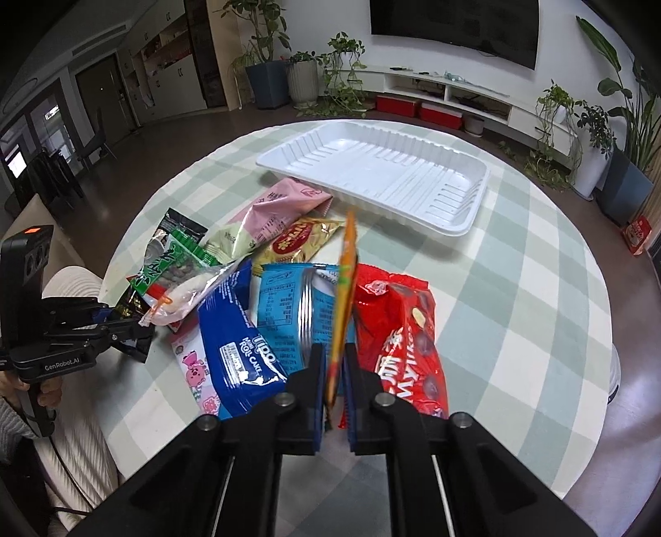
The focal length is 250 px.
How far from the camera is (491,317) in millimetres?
183

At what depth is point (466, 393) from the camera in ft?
0.495

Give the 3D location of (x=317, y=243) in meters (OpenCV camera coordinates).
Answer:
(-0.013, -0.040, 0.227)

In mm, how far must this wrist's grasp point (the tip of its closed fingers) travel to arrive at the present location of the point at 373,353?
30

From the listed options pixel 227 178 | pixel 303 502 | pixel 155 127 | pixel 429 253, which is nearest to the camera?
pixel 303 502

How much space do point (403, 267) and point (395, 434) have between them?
0.574 feet

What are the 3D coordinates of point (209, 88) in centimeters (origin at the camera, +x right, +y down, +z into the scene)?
(-152.0, -248.1, 215.2)

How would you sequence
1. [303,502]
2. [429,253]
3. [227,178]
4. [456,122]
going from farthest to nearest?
[456,122]
[227,178]
[429,253]
[303,502]

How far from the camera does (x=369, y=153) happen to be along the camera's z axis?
0.350 m

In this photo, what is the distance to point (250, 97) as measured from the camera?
223.3 centimetres

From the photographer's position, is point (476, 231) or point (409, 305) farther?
point (476, 231)

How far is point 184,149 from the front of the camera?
1759 mm

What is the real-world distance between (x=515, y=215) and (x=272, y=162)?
0.340 m

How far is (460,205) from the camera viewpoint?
25.9cm

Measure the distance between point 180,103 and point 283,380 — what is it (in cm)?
424.8

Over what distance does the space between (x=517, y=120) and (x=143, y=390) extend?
2.123 m

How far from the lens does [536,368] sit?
5.95 inches

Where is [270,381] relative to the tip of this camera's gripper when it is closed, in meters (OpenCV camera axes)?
(-0.036, 0.018, 0.008)

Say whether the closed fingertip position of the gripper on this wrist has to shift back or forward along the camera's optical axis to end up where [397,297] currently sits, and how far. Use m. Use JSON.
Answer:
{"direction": "forward", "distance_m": 0.028}

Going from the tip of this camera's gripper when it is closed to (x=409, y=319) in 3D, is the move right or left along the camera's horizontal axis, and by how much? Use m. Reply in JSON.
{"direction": "right", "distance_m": 0.048}

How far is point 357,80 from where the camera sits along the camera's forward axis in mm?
1480

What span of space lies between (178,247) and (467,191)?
1.124 ft

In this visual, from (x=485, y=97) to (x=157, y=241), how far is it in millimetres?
2236

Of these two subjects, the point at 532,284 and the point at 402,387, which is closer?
the point at 402,387

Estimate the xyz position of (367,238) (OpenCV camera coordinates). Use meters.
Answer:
(0.036, -0.048, 0.242)

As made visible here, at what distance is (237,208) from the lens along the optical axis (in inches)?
11.35

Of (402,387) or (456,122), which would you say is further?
(456,122)
